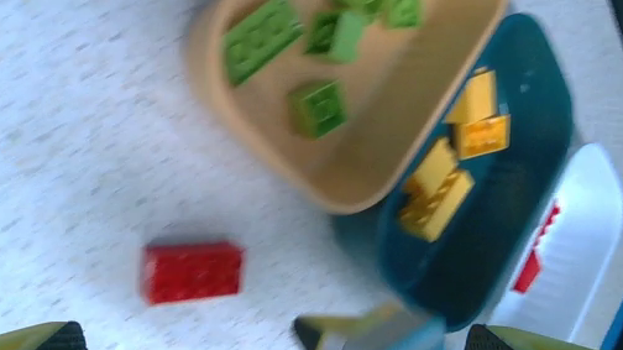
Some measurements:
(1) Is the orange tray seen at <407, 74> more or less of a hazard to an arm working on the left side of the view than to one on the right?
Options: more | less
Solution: less
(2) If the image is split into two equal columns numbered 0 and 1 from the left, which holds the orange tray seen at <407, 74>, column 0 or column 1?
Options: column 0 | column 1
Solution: column 1
